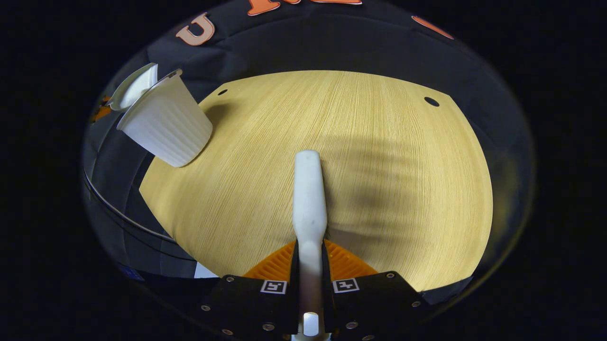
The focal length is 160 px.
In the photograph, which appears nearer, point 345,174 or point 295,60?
point 345,174

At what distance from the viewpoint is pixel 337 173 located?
7.15 inches

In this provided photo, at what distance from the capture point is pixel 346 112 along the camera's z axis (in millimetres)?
231

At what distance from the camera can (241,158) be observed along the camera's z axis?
0.225 m

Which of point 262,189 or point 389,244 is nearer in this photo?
point 389,244

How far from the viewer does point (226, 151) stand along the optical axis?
24.1cm

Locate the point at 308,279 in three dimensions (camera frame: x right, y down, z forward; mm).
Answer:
(4, 91, 90)

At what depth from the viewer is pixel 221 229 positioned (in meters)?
0.172

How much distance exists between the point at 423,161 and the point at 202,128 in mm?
393

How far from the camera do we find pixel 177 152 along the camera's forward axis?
217mm

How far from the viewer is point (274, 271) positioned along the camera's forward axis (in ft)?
0.276

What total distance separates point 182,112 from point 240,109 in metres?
0.145

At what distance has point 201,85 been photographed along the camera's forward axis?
0.500m

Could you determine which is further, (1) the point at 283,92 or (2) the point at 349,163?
(1) the point at 283,92

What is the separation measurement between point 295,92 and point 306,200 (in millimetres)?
284

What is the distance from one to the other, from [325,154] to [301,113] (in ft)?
0.357

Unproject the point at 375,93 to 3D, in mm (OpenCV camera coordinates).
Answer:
(149, -194, 251)
